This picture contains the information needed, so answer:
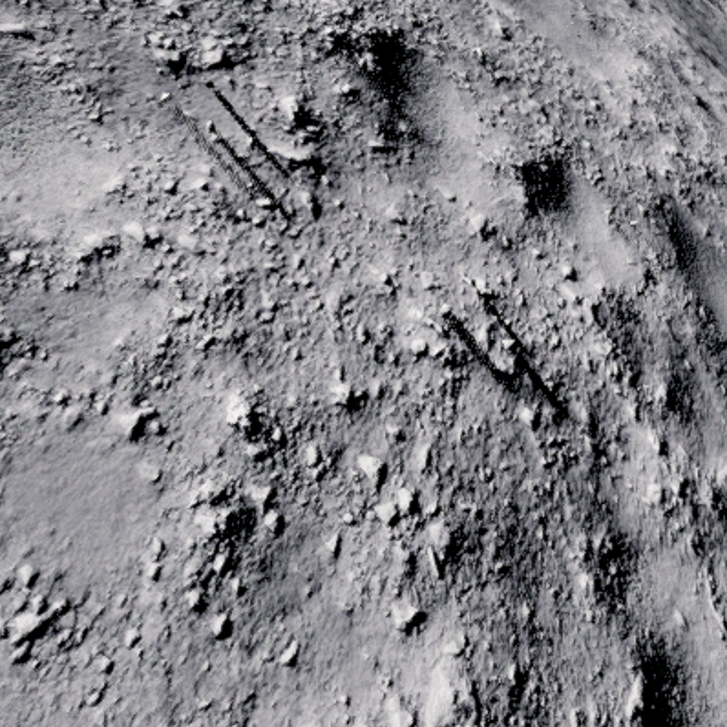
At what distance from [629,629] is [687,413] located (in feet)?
3.88

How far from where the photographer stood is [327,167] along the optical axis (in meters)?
2.18

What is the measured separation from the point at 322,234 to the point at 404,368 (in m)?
0.54

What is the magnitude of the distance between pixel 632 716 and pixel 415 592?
0.79m

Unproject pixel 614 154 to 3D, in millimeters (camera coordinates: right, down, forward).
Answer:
(1627, -1380, 3798)

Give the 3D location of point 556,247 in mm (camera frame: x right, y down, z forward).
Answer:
(924, -576, 2853)

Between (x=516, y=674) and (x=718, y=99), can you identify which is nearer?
(x=516, y=674)

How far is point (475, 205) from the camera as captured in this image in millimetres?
2637

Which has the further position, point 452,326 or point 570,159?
point 570,159

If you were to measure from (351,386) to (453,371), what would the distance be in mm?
450

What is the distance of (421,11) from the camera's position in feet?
10.6

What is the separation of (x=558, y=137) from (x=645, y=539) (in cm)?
232

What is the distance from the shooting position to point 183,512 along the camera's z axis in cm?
138

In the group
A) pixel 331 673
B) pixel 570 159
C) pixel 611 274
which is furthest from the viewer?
pixel 570 159

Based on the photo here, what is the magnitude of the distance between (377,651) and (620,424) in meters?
1.46

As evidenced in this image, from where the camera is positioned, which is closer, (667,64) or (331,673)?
(331,673)

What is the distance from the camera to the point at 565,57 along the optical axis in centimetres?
421

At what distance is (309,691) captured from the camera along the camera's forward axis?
139 cm

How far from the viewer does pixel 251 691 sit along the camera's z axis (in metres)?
1.32

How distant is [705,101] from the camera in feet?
19.6

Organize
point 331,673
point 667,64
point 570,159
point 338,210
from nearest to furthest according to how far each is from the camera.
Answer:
point 331,673
point 338,210
point 570,159
point 667,64

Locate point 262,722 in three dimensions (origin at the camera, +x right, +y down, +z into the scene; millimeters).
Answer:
(-219, 744, 1310)

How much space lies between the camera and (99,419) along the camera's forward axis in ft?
4.44
